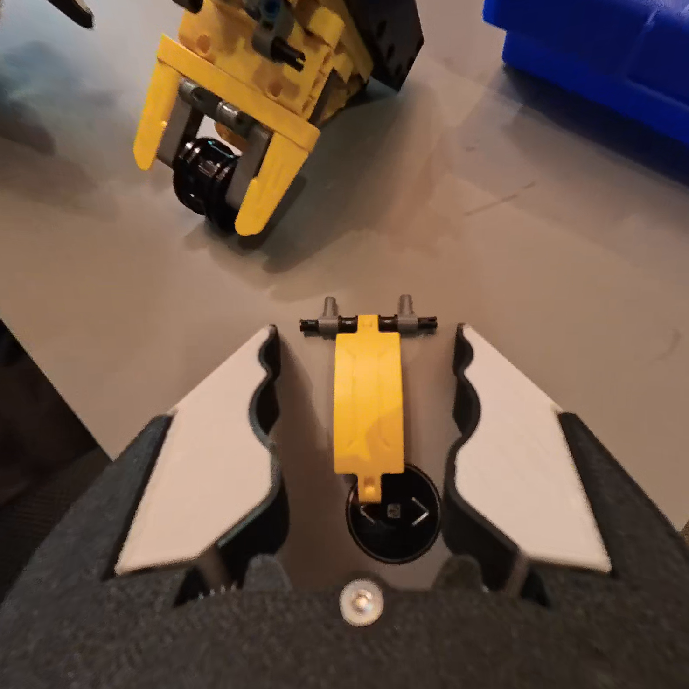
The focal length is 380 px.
depth from camera for the grey table seen at x=529, y=305
Answer in m. A rough figure will do. 0.15 metres
How far from the camera would you say the round black disc seen at x=391, y=524 is, in m? A rough figure will do. 0.13 metres
Distance of the spot at pixel x=323, y=249 from the lens, in m? A rough figure will do. 0.17 metres
Tell me how far into the scene the spot at pixel x=599, y=537 sits, measured from the camera. Answer in m. A rough figure will do. 0.06 metres
